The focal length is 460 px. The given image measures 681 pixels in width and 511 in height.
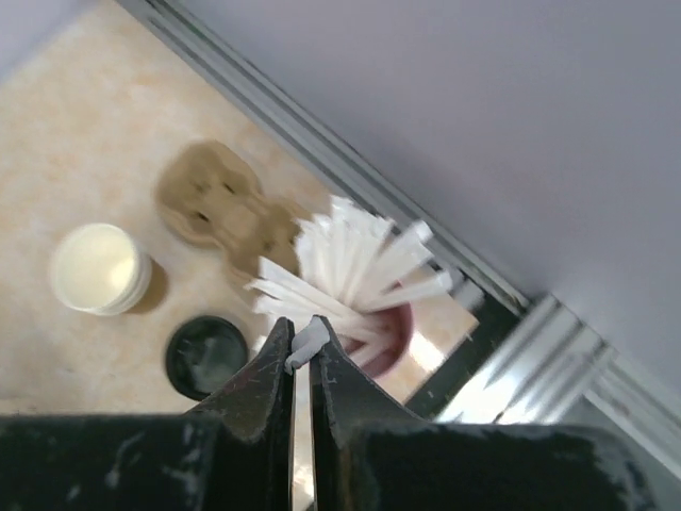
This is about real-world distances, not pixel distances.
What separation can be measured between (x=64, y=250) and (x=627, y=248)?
1.640 feet

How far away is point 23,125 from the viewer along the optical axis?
0.617m

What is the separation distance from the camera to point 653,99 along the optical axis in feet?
0.817

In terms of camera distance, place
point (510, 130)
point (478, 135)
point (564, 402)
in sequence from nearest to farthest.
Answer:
point (510, 130) < point (478, 135) < point (564, 402)

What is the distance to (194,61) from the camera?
0.639 metres

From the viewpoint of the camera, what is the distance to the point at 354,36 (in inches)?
16.30

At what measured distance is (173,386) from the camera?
19.29 inches

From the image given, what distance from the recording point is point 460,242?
0.576 meters

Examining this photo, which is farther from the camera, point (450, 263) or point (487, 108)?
point (450, 263)

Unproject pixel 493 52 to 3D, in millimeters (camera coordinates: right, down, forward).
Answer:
(100, -133, 307)

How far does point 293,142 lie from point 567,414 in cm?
45.3

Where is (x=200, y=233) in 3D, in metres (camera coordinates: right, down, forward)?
(-0.152, -0.024, 0.492)

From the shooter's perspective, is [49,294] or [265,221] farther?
[49,294]

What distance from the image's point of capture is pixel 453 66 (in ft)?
1.138

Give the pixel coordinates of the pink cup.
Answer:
(386, 338)

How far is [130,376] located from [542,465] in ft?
1.871

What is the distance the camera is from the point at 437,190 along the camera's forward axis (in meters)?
0.522

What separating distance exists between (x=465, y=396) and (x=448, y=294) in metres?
0.116

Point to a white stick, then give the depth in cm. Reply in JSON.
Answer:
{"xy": [309, 338], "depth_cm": 11.8}
